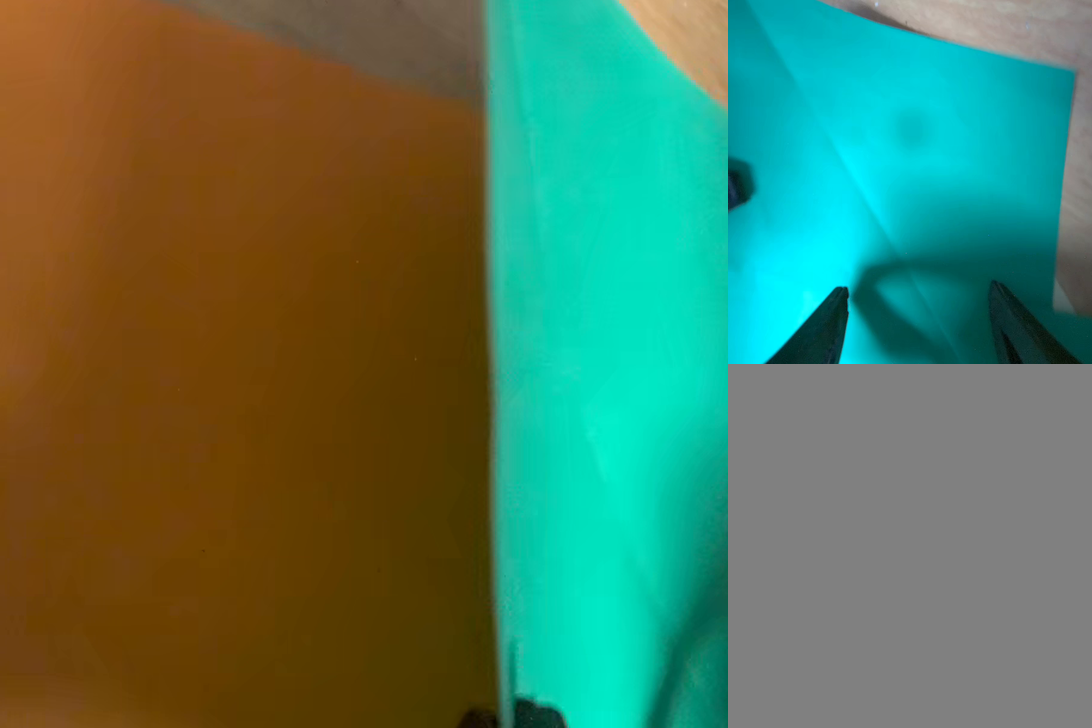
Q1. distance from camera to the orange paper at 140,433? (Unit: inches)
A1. 4.7

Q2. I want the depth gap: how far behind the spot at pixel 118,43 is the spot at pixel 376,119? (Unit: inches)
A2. 1.0

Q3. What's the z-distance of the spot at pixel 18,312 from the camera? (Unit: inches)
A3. 4.4

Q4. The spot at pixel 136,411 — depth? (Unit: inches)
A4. 4.7

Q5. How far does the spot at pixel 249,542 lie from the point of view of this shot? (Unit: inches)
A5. 5.0

